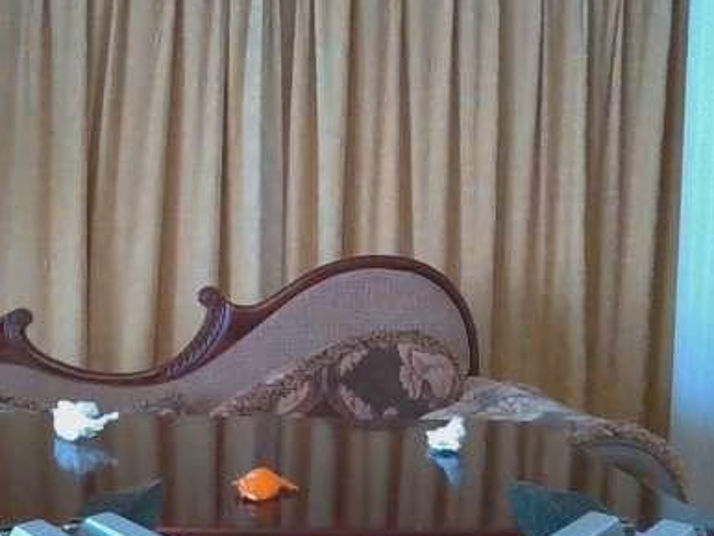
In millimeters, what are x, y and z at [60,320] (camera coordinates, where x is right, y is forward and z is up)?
(-1088, 2573, -192)

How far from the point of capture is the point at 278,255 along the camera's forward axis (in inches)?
106.65

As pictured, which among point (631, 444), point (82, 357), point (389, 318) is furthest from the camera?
point (82, 357)

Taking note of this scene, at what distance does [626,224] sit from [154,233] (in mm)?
1820

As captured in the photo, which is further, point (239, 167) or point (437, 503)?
point (239, 167)

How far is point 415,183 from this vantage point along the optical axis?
2.818m

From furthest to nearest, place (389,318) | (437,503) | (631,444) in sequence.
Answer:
1. (389,318)
2. (631,444)
3. (437,503)

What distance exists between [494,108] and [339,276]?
107.2 centimetres

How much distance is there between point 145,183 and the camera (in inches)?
104.17

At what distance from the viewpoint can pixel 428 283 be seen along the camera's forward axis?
2.221 meters

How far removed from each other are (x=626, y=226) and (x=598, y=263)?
18.2 centimetres

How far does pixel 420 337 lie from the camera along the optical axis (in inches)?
77.98

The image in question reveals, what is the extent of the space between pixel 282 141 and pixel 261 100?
164 millimetres

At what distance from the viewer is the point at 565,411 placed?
158.9 centimetres

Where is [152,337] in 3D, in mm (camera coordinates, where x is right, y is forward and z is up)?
(-758, 2631, -258)

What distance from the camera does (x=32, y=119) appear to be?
2.597 meters

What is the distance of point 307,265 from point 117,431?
6.307 ft

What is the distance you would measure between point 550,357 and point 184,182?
155.9 cm

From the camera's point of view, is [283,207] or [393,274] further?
[283,207]

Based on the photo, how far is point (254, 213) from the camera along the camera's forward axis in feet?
8.719

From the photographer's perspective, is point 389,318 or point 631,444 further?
point 389,318

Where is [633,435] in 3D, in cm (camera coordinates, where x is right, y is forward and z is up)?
(52.1, 138.3, -31.8)

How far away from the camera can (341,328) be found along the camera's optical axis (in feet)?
6.956
